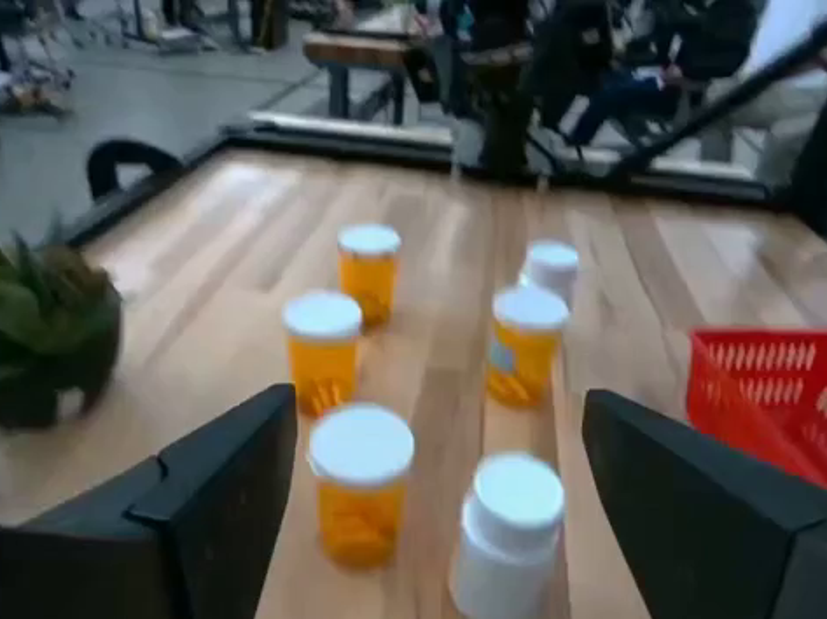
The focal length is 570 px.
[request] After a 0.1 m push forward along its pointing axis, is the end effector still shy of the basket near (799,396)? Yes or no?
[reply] yes
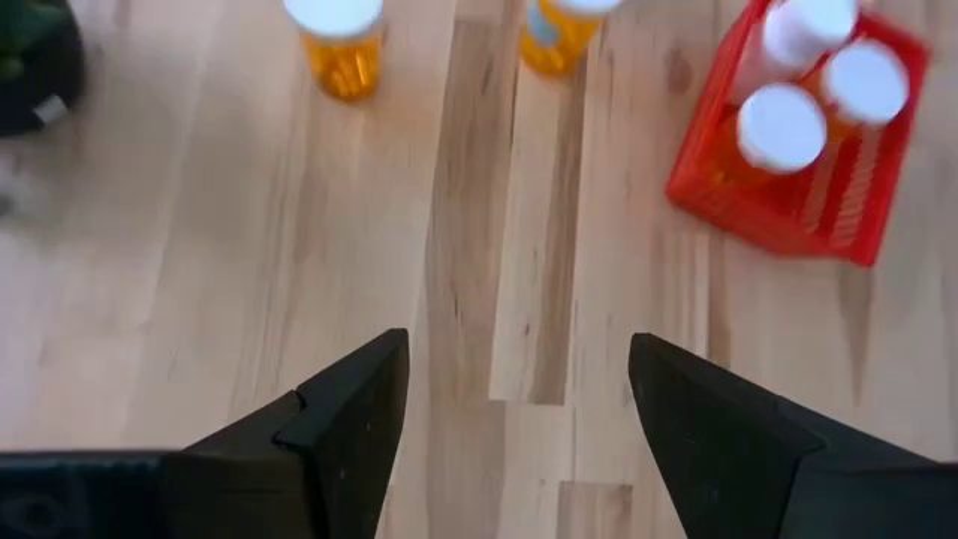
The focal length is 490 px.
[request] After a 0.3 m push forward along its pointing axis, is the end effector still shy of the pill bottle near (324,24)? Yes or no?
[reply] no
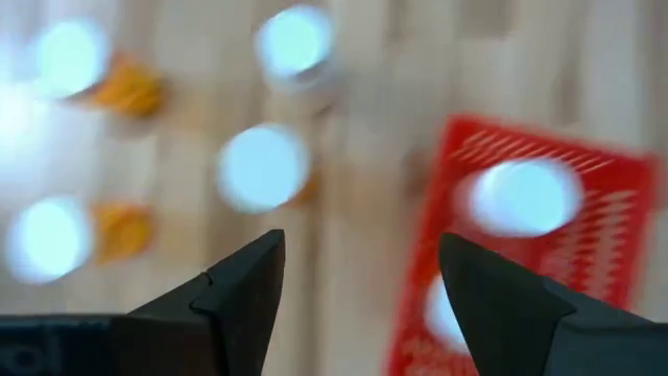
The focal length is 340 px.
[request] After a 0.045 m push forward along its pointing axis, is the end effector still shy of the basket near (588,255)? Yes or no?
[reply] yes
